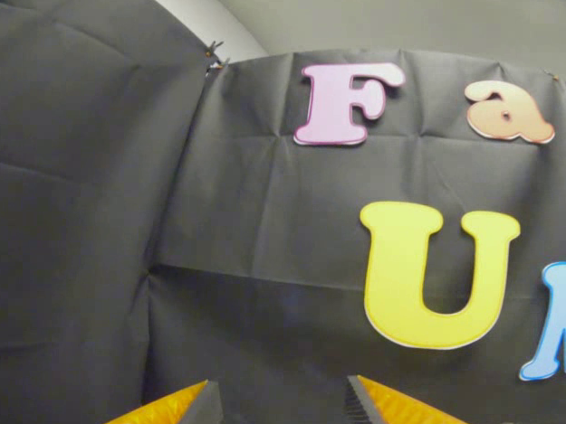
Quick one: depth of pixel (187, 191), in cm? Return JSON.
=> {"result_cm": 80.5}
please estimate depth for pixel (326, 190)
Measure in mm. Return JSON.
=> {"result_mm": 669}
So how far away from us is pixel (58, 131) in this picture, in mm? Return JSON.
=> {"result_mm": 479}
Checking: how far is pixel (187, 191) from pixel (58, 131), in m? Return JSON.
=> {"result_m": 0.421}
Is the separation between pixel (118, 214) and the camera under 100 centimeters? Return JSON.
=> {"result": true}
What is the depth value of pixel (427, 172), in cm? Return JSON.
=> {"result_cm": 61.0}
